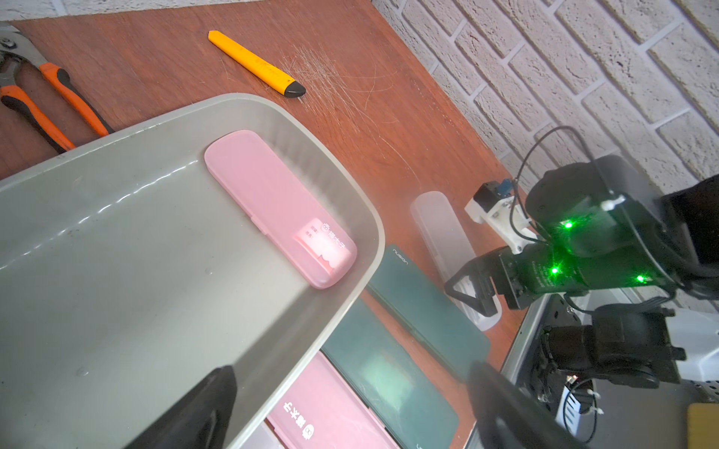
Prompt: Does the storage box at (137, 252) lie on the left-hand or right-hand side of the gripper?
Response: left

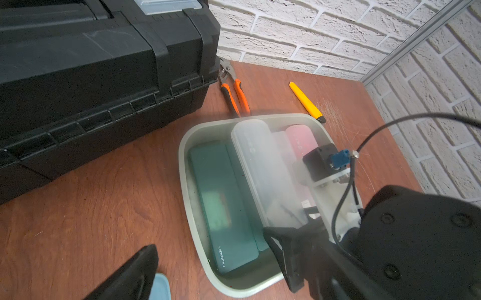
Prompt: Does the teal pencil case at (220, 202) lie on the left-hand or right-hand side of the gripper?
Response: left

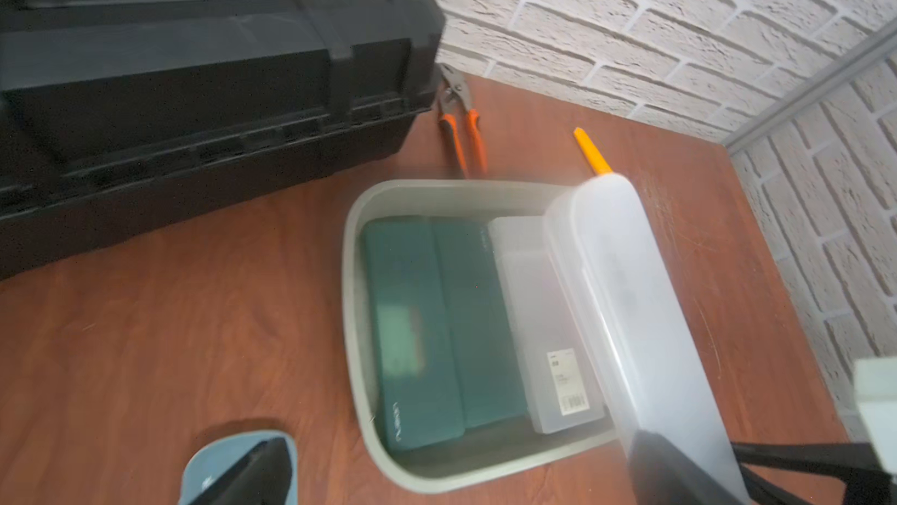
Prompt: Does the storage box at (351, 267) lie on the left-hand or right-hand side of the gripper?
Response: left

